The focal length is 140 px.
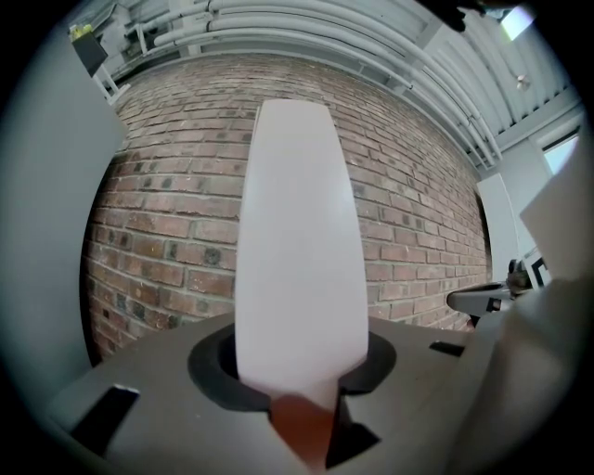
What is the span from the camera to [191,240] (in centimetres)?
28.0

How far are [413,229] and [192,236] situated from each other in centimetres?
66.9

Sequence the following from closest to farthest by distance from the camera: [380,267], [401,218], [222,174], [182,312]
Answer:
[182,312] → [222,174] → [380,267] → [401,218]

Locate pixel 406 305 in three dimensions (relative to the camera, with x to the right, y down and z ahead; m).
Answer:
(0.356, 0.219, 0.354)

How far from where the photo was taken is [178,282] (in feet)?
0.84

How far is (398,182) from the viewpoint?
43.8 centimetres

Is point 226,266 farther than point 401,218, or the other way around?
point 401,218

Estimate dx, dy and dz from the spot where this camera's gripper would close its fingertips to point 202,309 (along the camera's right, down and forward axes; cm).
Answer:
(-21.6, 10.7, 14.8)

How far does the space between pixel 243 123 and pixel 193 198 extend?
291mm

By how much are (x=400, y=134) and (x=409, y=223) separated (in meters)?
0.52

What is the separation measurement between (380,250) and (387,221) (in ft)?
0.32

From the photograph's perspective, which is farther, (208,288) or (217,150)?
(217,150)

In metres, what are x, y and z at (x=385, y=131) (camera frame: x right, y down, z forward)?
(0.422, -0.503, 0.499)

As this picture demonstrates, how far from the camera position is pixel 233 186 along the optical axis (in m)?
0.32

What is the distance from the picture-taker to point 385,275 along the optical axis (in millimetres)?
355

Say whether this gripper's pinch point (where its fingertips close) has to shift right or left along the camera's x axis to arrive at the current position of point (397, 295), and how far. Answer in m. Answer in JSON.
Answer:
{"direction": "right", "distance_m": 0.300}

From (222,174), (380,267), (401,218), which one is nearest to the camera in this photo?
(222,174)

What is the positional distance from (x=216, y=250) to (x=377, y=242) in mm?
419

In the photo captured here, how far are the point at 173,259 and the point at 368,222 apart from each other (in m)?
0.51

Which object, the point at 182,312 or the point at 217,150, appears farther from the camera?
the point at 217,150

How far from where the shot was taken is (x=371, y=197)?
1.292 feet

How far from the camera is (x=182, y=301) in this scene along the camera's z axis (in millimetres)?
251

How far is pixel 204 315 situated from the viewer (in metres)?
0.26

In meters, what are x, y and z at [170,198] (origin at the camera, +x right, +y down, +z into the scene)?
(-0.326, -0.101, 0.284)

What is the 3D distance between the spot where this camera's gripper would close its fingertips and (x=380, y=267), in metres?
0.34

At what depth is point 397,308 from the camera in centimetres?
34.6

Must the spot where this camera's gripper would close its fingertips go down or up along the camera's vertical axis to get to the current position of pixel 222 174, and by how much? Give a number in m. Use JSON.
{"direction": "up", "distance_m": 0.216}
